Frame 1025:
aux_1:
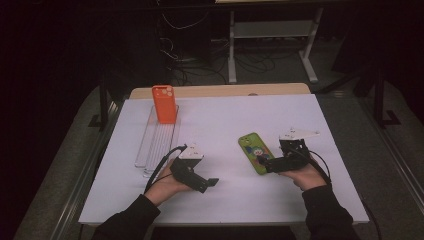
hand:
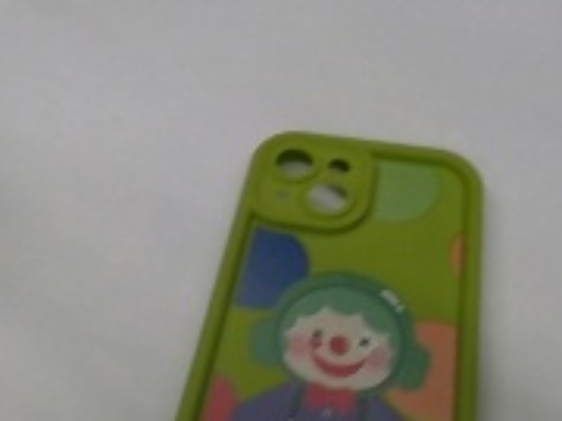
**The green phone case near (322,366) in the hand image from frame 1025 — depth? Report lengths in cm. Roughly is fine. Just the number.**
18

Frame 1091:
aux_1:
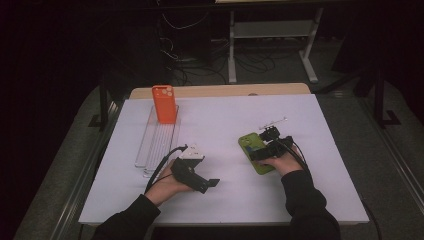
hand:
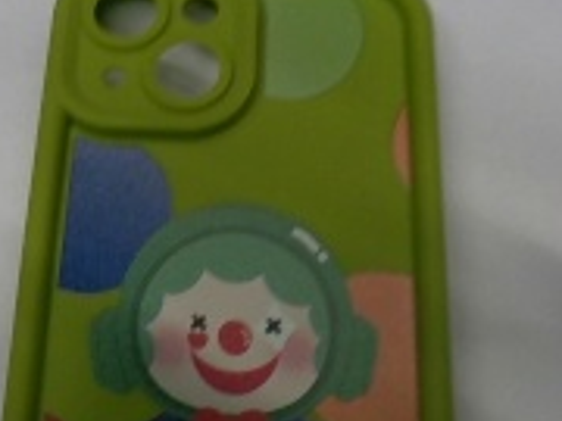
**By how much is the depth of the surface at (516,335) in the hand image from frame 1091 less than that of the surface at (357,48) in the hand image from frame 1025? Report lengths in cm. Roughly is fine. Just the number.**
15

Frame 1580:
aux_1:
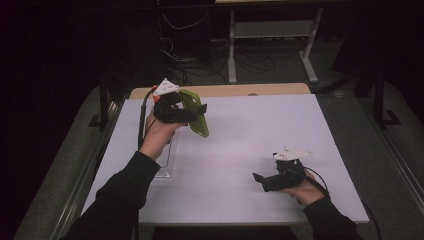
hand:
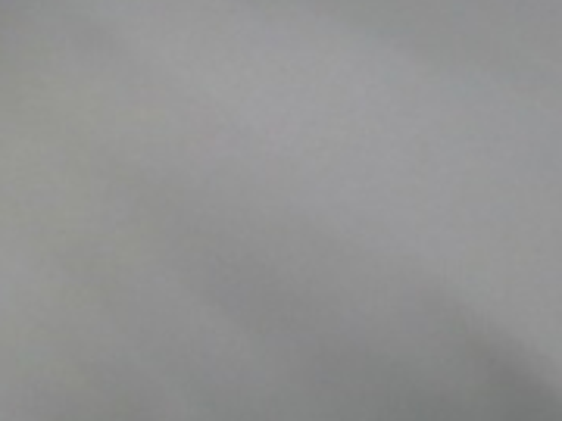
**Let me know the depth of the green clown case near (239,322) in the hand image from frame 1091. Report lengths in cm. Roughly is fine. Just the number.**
12

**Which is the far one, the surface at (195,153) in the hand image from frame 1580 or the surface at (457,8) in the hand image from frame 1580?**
surface at (457,8) in the hand image from frame 1580

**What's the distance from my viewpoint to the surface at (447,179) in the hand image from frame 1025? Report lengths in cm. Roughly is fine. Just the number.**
22

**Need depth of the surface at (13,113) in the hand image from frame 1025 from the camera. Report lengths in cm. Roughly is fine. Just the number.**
27

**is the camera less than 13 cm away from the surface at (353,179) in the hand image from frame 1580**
no

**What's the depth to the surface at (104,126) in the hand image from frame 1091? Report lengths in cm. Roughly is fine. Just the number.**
13

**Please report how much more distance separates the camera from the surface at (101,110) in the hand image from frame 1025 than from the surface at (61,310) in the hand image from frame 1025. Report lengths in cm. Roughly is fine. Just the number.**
6

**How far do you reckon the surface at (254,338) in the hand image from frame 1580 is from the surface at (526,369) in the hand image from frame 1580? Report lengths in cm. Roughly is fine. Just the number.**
6

